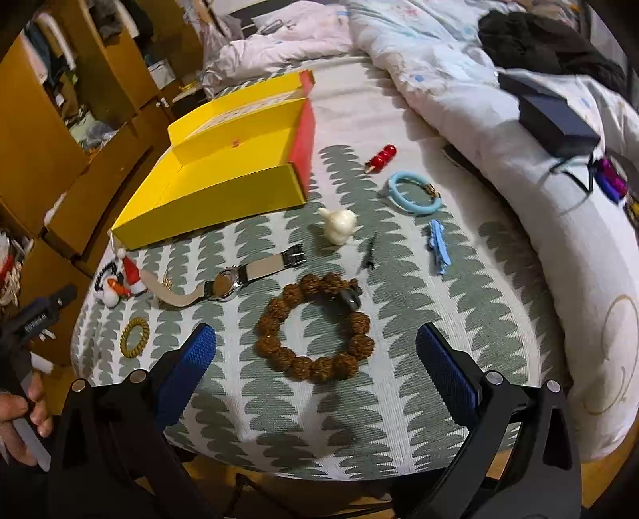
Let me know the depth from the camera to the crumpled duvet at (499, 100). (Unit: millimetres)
197 mm
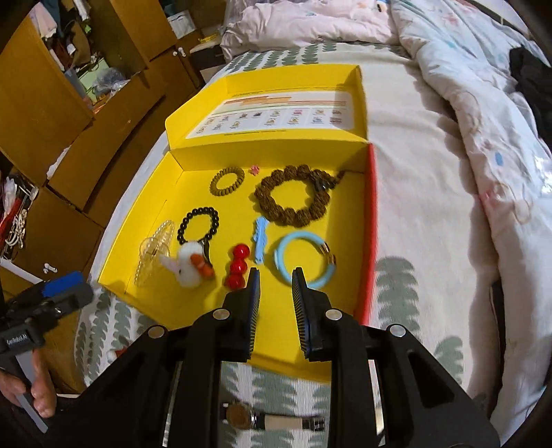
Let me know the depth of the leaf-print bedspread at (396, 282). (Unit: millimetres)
188 mm
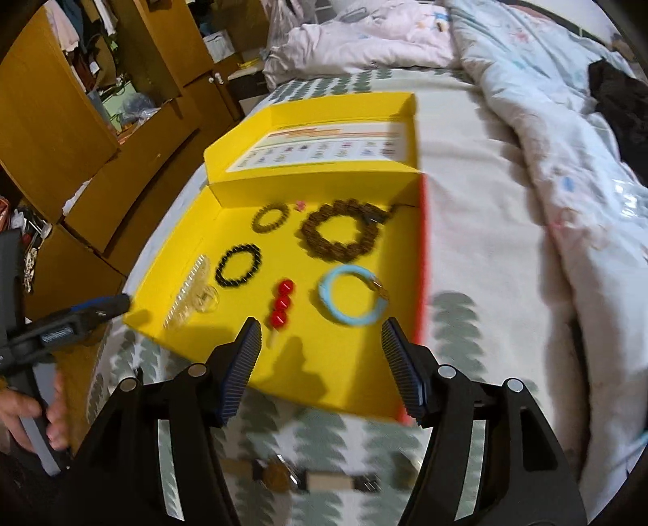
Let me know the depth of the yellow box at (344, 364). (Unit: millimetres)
205 mm
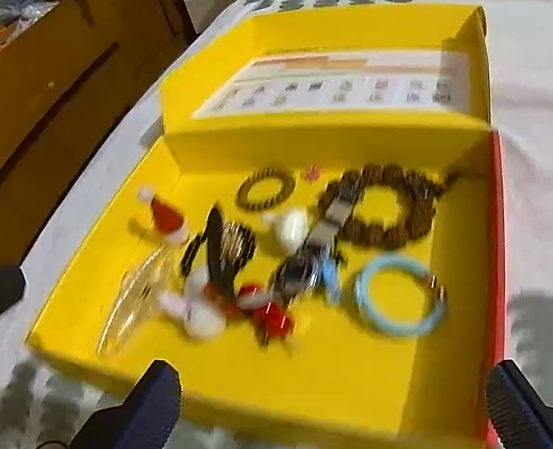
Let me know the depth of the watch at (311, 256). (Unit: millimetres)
313 mm
